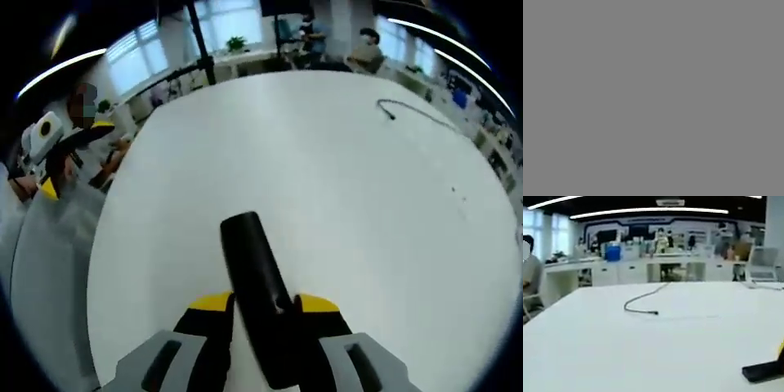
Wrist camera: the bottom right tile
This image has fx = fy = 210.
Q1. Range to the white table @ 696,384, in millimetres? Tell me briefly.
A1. The white table @ 696,384 appears at a camera distance of 304 millimetres.

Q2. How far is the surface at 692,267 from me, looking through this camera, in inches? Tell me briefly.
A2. Looking through the camera, the surface at 692,267 is about 123.7 inches away.

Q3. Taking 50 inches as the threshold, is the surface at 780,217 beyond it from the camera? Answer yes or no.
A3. yes

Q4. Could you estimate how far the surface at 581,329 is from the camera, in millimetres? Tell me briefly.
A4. Relative to the camera, the surface at 581,329 sits at a depth of 575 millimetres.

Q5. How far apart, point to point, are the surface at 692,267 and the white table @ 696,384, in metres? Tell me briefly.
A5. The surface at 692,267 and the white table @ 696,384 sit about 2.939 metres from each other.

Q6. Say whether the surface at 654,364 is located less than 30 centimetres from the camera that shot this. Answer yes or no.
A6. no

